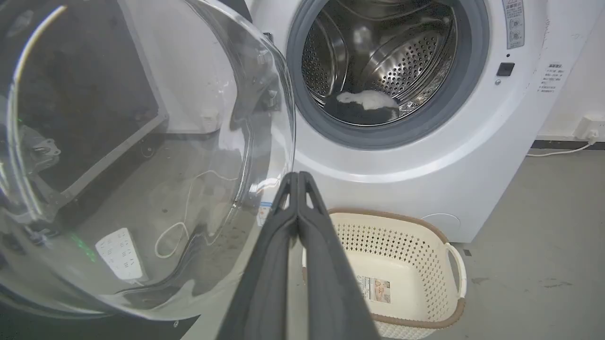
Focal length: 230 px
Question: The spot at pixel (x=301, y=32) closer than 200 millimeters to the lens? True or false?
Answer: False

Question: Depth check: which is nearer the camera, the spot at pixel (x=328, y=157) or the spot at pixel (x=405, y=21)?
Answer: spot at pixel (x=328, y=157)

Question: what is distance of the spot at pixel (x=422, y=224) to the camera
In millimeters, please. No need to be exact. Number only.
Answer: 538

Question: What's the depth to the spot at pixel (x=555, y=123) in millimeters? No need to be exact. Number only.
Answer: 910

